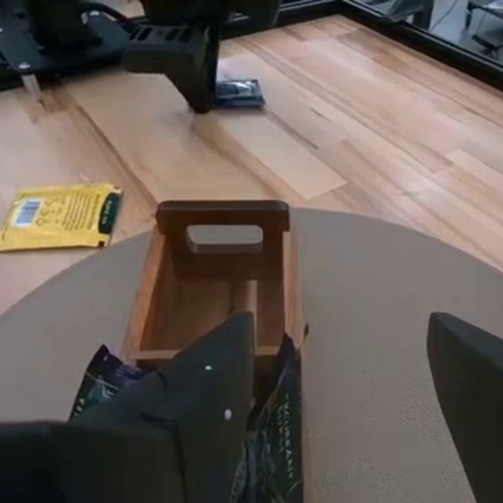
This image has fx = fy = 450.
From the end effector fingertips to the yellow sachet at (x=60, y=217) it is 10.9 inches.
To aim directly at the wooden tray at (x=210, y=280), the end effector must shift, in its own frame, down.
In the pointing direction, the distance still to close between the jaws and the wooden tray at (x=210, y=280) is 5.9 inches.
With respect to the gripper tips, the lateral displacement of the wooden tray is 2.6 inches to the left.
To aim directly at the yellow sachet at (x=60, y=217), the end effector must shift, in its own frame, down.
